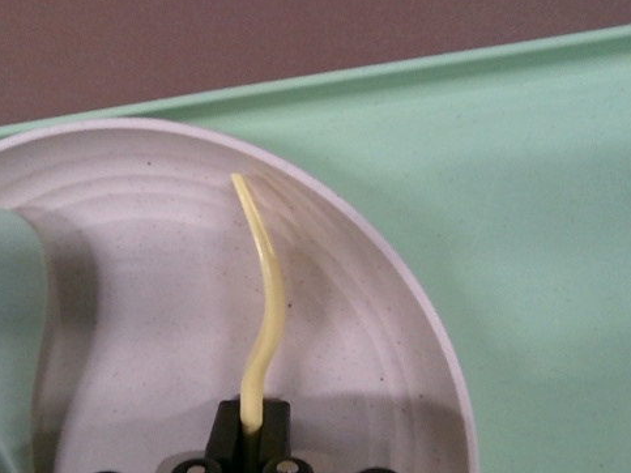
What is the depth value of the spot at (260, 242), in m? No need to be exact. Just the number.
0.15
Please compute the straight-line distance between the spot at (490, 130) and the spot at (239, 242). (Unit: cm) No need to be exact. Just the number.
9
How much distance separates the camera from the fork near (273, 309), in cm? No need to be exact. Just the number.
15
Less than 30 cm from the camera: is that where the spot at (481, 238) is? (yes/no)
yes
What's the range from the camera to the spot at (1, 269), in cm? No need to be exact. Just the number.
14
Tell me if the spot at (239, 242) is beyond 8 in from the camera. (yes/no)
no
